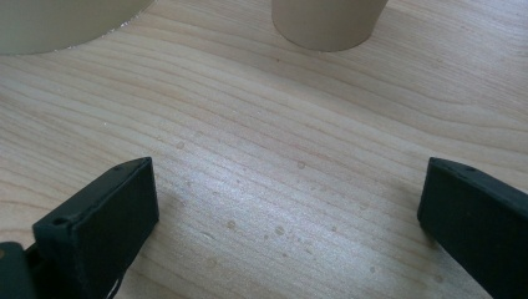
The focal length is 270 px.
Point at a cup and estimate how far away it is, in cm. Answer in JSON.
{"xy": [326, 25], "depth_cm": 12.0}
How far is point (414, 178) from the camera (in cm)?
10.4
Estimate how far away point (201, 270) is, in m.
0.090
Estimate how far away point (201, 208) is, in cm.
9.9
